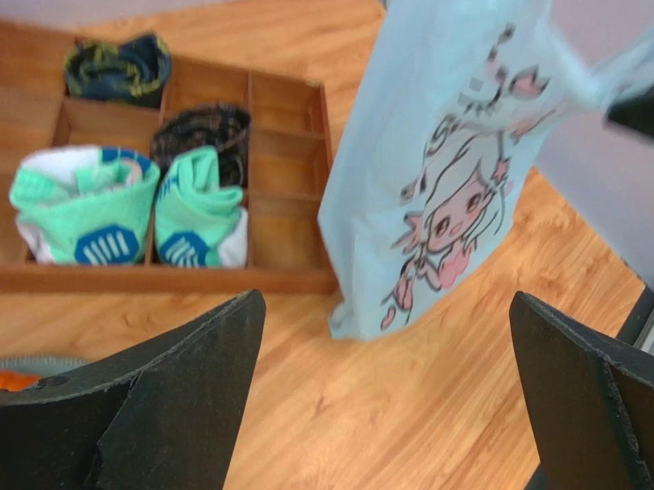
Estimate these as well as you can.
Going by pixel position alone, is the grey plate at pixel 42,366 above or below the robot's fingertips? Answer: Below.
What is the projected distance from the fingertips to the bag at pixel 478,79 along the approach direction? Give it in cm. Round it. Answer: 13 cm.
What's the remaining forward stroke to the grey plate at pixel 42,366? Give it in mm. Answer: 58 mm.
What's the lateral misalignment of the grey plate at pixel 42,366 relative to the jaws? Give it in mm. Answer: Left: 257 mm.
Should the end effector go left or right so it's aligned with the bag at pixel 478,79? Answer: Right.
